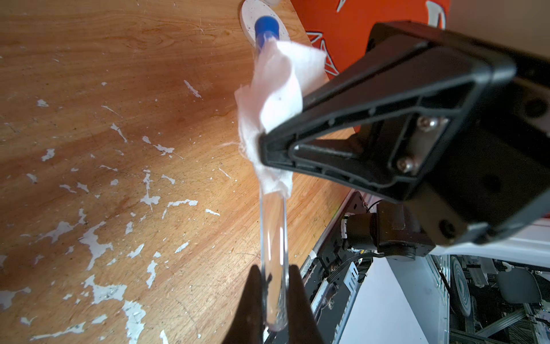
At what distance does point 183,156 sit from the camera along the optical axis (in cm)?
23.5

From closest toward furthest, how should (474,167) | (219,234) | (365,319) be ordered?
(474,167) < (219,234) < (365,319)

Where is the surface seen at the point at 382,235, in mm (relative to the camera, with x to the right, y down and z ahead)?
(174, 108, 322)

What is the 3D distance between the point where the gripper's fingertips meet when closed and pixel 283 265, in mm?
7

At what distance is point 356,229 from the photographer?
0.367 meters

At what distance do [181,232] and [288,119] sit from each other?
19.3 centimetres

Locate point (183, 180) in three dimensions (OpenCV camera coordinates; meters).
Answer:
(-0.112, 0.016, 0.228)

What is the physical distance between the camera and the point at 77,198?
0.169 meters

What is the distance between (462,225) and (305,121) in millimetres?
76

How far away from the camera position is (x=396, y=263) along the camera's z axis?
0.499 metres

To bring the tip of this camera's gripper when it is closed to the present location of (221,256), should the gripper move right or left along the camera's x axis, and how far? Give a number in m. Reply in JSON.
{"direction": "left", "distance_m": 0.068}

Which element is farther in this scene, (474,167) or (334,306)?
(334,306)

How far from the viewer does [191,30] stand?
0.944ft

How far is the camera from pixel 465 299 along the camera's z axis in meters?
1.225

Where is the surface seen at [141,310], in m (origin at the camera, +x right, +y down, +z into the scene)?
(-0.126, 0.124, 0.177)

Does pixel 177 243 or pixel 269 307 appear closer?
pixel 269 307

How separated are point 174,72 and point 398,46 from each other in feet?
0.864

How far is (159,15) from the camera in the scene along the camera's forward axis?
0.261 m

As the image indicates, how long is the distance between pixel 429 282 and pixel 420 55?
777 millimetres

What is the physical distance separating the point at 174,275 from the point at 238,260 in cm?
7.3

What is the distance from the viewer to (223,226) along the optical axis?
24.4cm

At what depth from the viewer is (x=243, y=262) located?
248 mm

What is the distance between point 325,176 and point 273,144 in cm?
3.3

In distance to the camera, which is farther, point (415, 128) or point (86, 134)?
point (86, 134)

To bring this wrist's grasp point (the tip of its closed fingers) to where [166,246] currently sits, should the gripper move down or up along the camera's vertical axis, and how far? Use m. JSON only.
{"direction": "down", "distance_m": 0.028}

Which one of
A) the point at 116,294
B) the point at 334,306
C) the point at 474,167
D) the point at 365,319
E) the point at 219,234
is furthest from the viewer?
the point at 365,319

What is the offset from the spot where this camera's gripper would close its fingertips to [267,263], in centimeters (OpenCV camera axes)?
(-0.6, -0.2, 0.8)
